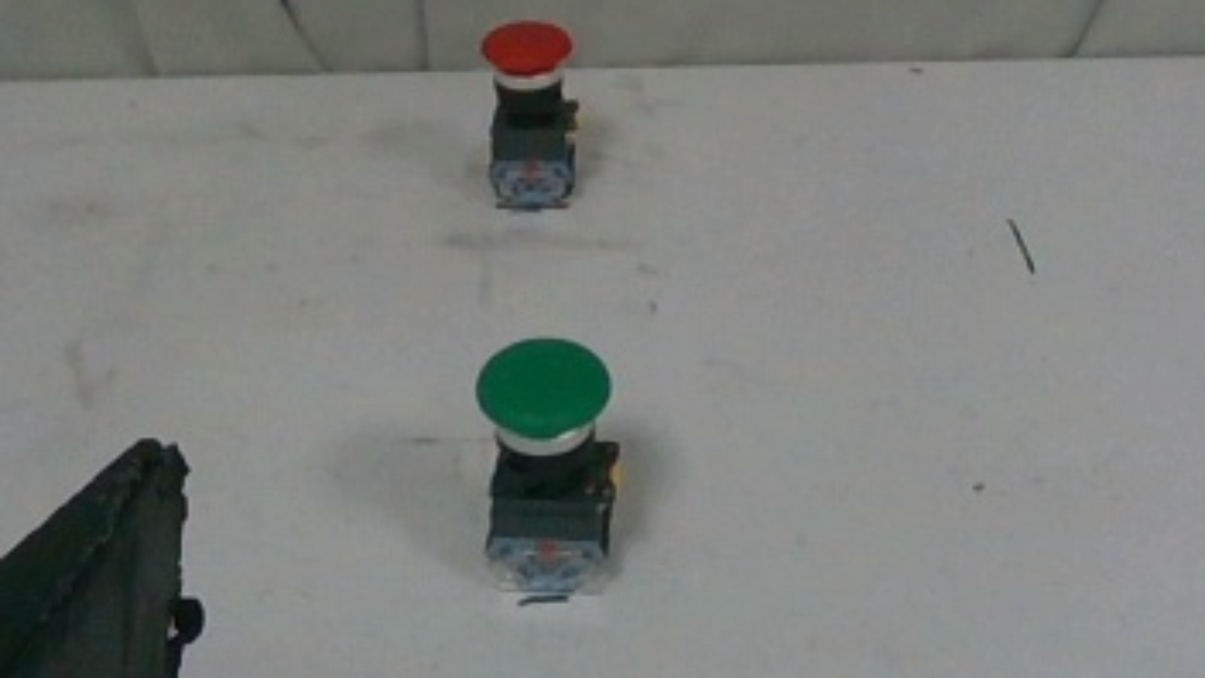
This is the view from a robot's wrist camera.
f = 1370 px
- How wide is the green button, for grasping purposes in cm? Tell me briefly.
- The green button: about 3.6 cm.
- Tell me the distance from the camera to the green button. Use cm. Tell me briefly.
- That's 37.8 cm.
